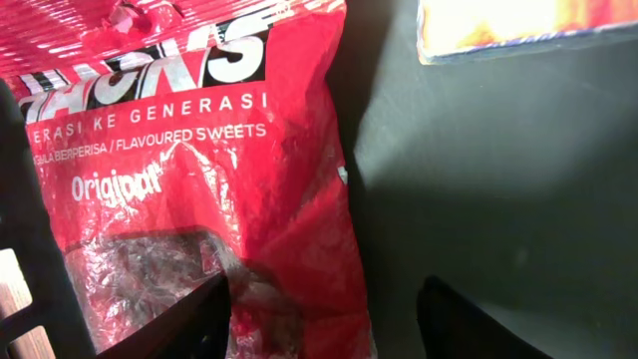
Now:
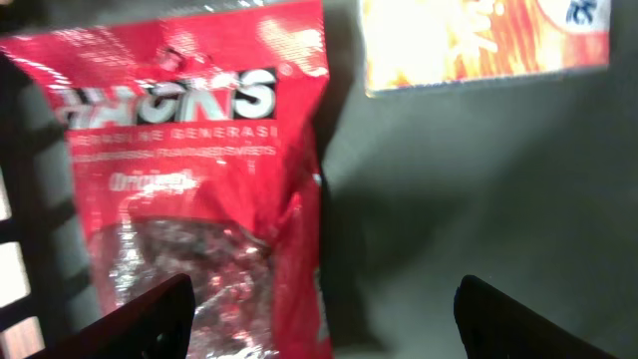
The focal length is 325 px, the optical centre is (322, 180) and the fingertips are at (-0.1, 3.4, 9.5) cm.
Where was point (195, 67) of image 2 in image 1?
[161, 24]
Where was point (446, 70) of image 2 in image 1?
[566, 12]
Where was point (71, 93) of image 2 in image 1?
[30, 80]
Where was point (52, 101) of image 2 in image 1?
[15, 92]
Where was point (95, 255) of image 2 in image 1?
[73, 278]
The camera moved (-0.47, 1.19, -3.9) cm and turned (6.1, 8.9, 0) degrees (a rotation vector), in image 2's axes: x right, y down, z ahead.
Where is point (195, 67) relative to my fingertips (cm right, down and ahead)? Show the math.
In image 1: (161, 24)
Lens distortion: small
Corrected for the turn = (161, 24) rotated by (-6.1, -8.9, 0) degrees = (102, 52)
Parallax in x = 102 − 195 = -93 px
Pixels from centre = 102 − 322 = -220 px
Depth = (focal length × move right − pixels from centre × move ahead) / parallax = (325 × (-0.47) − (-220) × (-3.9)) / (-93) = (-152.75 − 858) / (-93) = -1010.75 / (-93) = 10.9 cm
Right of the camera = (x − centre x) × depth / focal length = (195 − 322) × 10.9 / 325 = -4.3 cm
Down from the camera = (y − centre y) × depth / focal length = (67 − 180) × 10.9 / 325 = -3.8 cm
From the fingertips = (right, down, depth) − fingertips = (-4.3, -3.8, 10.9) − (-0.1, 3.4, 9.5) = (-4.2, -7.2, 1.4) cm
Between the fingers? no
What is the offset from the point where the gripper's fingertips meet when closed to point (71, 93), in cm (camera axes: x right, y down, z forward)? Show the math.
In image 1: (30, 80)
Lens distortion: small
Corrected for the turn = (30, 80) rotated by (-6.1, -8.9, 0) degrees = (-65, 103)
Parallax in x = -65 − 71 = -136 px
Pixels from centre = -65 − 322 = -387 px
Depth = (focal length × move right − pixels from centre × move ahead) / parallax = (325 × (-0.47) − (-387) × (-3.9)) / (-136) = (-152.75 − 1509.3) / (-136) = -1662.05 / (-136) = 12.2 cm
Right of the camera ≈ -9.6 cm
Down from the camera ≈ -3.3 cm
From the fingertips = (right, down, depth) − fingertips = (-9.6, -3.3, 12.2) − (-0.1, 3.4, 9.5) = (-9.5, -6.7, 2.7) cm
Between the fingers? no
